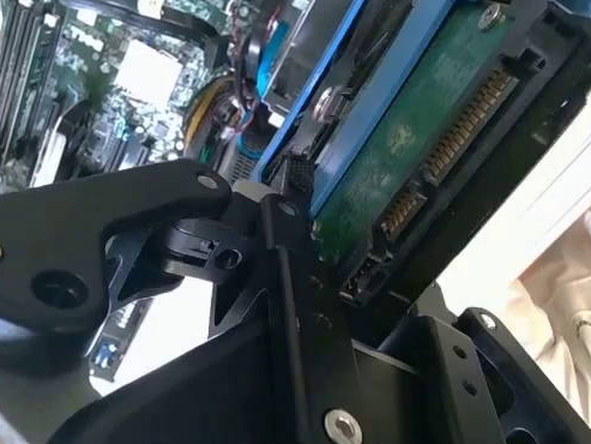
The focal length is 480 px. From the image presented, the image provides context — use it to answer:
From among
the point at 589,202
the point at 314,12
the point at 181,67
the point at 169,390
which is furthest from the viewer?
the point at 589,202

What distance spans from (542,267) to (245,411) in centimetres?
75.3

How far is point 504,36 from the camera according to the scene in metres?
0.087

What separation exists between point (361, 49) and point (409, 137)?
0.061 metres

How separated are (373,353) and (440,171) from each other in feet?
0.127

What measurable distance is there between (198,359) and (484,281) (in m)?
0.528

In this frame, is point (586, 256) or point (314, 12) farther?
point (586, 256)

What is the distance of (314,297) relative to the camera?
85mm

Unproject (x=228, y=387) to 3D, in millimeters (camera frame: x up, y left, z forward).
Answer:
(-24, 10, 70)

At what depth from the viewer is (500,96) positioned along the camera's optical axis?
0.087m

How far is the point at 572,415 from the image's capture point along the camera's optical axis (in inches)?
3.68

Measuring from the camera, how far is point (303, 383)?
0.221 ft

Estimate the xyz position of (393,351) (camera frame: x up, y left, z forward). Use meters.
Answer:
(-0.030, -0.023, 0.109)

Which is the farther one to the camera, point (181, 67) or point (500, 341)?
point (181, 67)

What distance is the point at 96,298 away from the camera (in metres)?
0.068

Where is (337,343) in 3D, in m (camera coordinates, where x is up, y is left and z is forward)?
(-0.020, -0.007, 0.078)

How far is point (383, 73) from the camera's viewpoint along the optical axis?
0.126 meters

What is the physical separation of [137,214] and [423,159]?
0.057m

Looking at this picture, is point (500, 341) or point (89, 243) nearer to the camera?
point (89, 243)

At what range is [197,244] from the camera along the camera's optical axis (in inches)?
4.05

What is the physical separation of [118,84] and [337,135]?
322 mm

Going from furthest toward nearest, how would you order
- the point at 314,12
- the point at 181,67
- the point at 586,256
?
the point at 586,256
the point at 181,67
the point at 314,12

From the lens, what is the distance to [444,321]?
11.2 centimetres
